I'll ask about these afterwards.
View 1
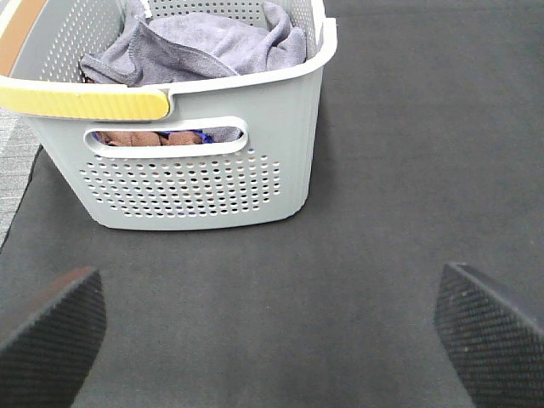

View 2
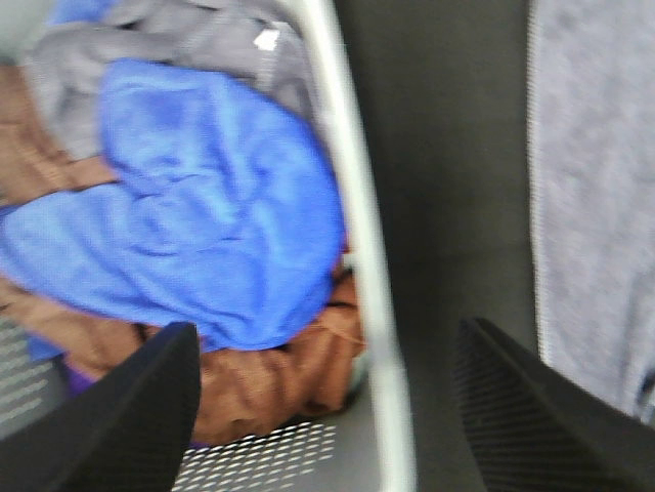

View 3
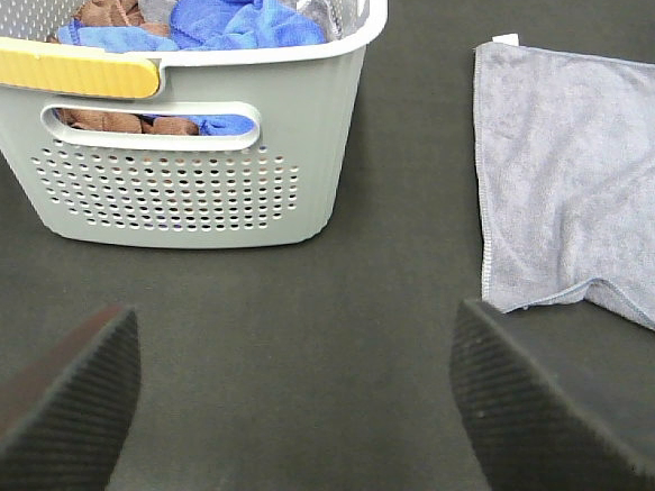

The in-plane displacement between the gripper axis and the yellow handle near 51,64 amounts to 11.6 cm to the left and 3.6 cm up.
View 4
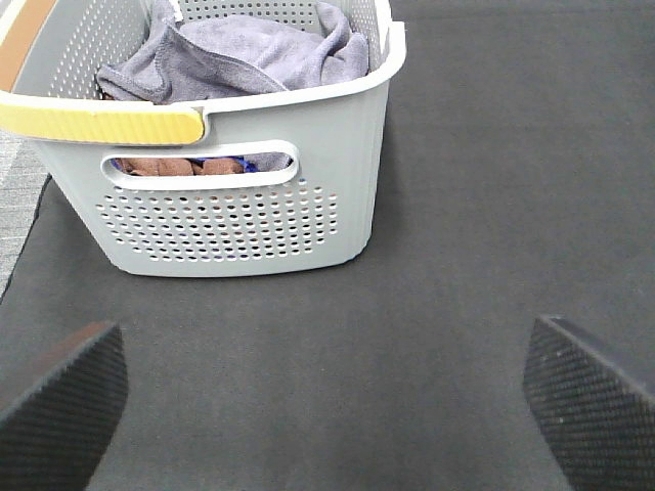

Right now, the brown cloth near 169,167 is 35.4 cm from the gripper tips.
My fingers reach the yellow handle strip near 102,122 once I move 11.9 cm to the left, 2.5 cm up and 17.9 cm forward.
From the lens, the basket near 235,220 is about 36.2 cm away.
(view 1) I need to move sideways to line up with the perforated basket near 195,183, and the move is 6.1 cm to the left.
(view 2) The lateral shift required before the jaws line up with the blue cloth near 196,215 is 8.1 cm to the left.
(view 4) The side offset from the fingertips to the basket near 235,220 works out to 6.1 cm to the left.
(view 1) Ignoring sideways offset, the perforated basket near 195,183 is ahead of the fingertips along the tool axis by 23.8 cm.
